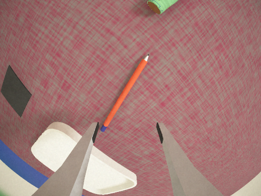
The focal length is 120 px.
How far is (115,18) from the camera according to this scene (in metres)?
0.12

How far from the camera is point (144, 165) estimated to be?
0.751 ft

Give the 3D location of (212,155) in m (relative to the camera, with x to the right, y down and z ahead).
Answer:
(0.208, 0.147, 0.235)

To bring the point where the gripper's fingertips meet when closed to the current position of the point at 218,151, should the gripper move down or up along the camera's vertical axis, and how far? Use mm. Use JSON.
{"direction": "down", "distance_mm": 107}

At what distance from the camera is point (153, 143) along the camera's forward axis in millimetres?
200

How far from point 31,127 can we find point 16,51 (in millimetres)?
150

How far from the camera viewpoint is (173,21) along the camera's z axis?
0.400 ft

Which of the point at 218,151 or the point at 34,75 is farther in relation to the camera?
the point at 218,151

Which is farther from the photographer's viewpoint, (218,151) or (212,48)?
(218,151)

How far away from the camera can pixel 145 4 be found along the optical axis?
0.11 metres

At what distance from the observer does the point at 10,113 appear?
17.2 cm

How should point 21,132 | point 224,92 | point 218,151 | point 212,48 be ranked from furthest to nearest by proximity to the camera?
point 218,151 → point 21,132 → point 224,92 → point 212,48

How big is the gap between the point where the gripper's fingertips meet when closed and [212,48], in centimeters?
15.5

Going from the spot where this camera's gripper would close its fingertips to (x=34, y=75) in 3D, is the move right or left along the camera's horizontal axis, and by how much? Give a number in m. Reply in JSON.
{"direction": "left", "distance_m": 0.146}

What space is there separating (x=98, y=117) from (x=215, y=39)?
20.8cm

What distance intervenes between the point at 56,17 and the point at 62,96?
0.369ft

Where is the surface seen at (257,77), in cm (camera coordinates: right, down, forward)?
(26.6, -4.3, 15.0)

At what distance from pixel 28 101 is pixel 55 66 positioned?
96 mm

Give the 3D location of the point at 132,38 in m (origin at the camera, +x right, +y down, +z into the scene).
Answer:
(0.003, -0.070, 0.131)

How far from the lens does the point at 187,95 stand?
6.43 inches

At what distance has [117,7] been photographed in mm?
115

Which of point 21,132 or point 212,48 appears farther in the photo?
point 21,132

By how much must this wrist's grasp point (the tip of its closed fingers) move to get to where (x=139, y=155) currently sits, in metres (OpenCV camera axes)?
(0.021, 0.082, 0.090)

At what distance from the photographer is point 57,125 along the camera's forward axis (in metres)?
0.17

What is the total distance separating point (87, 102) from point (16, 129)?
0.734 feet

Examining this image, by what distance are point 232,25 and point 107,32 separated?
0.19 m

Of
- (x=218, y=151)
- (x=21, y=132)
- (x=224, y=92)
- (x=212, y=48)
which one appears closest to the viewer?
(x=212, y=48)
